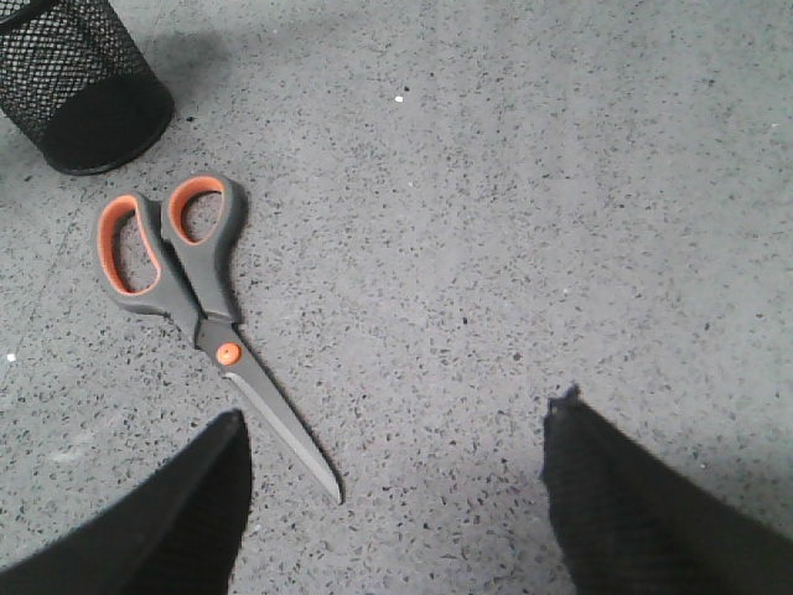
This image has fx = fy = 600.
claw tip to the scissors distance = 0.200m
